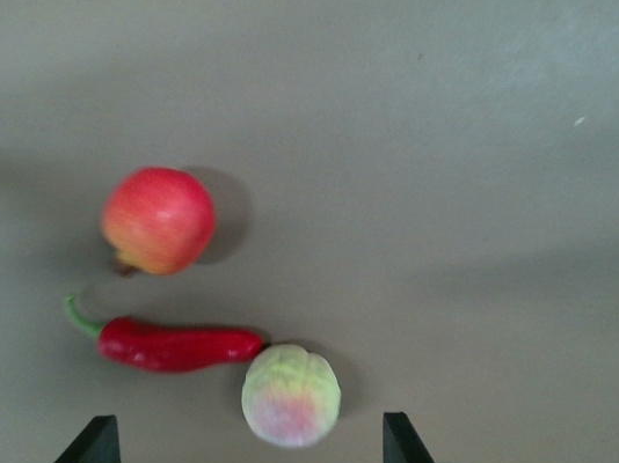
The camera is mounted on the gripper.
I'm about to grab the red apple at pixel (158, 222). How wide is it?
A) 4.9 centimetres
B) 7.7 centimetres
B
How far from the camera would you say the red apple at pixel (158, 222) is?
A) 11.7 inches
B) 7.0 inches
A
